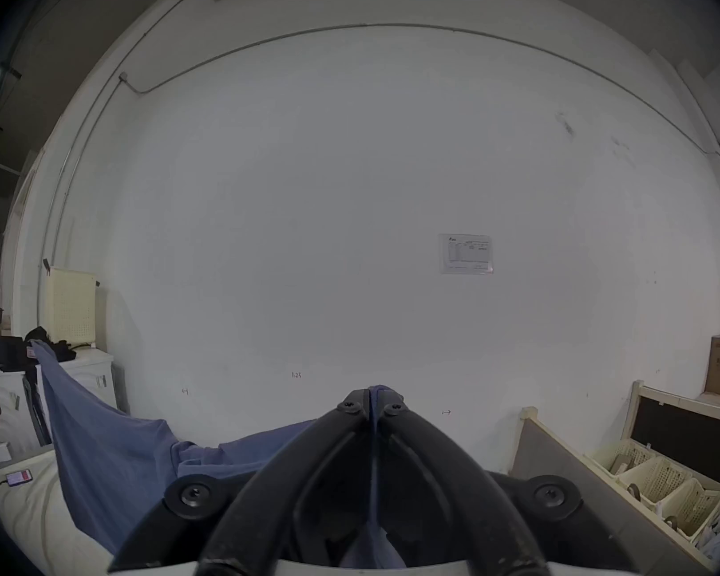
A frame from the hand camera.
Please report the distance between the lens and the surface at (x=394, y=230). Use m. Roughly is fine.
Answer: 0.98
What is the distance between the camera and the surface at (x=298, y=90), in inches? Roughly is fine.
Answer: 44
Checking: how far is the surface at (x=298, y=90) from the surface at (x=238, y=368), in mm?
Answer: 1493
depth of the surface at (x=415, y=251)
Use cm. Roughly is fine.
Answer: 97
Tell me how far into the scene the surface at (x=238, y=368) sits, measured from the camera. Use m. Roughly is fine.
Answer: 1.02
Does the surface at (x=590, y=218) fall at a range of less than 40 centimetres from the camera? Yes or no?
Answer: no
